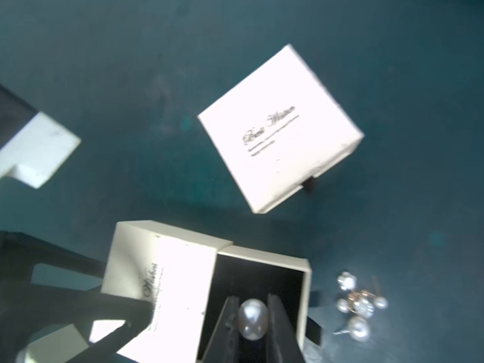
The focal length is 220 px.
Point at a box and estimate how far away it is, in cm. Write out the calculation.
Location: (280, 130)
Edges: (229, 170), (327, 92)
Apparent size = sqrt((327 - 229)^2 + (170 - 92)^2) = 125 px
True size ≈ 7.9 cm
Depth = focal length * true size / apparent size = 220 * 7.9 / 125 = 13.9 cm
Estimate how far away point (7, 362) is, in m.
0.093
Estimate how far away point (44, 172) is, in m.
0.110
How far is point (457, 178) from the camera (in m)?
0.154
